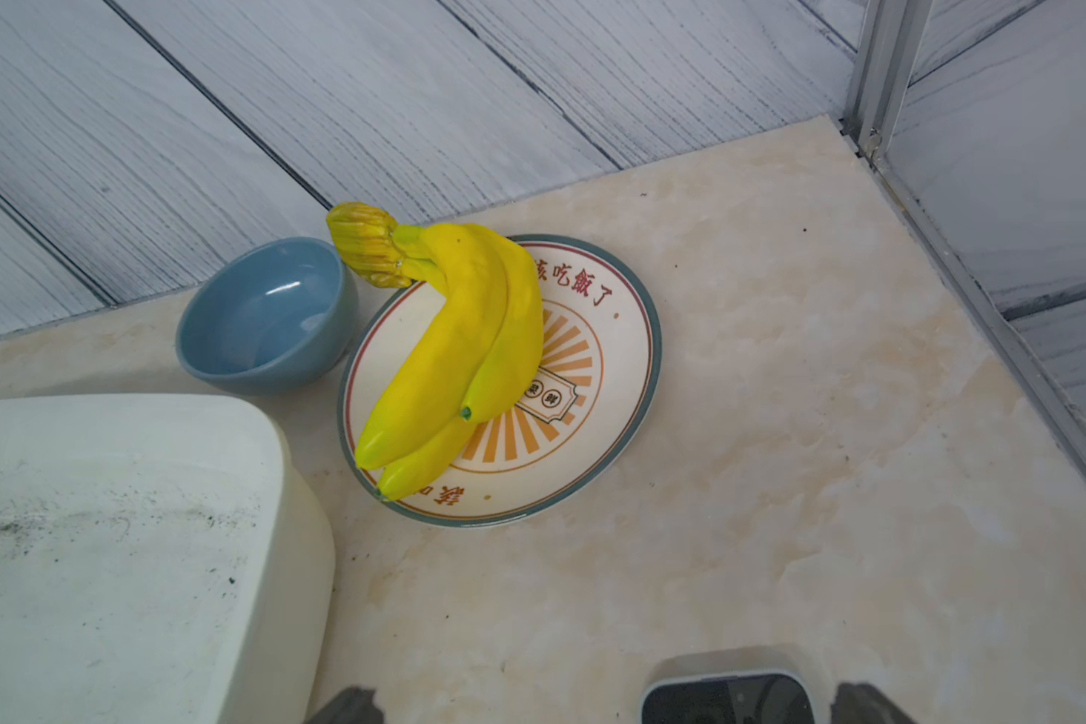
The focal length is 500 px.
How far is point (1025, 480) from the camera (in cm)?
23.6
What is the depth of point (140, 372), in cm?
37.4
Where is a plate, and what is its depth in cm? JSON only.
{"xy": [531, 457], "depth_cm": 27.7}
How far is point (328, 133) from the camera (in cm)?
37.8
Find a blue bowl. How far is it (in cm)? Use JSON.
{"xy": [269, 318], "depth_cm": 37.0}
